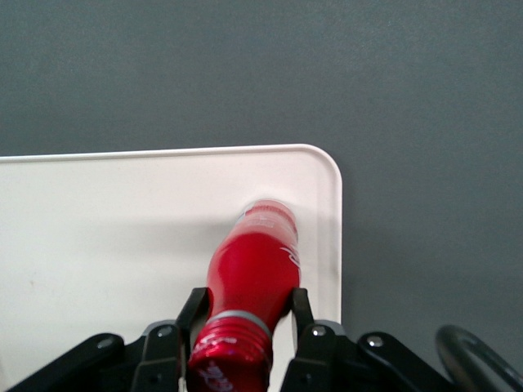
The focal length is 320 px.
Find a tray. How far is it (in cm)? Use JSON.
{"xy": [109, 236], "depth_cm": 29.7}
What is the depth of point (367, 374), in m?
0.09
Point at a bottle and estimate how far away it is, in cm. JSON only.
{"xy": [253, 275], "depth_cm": 14.0}
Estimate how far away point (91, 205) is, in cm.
29.2
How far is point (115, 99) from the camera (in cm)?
27.0
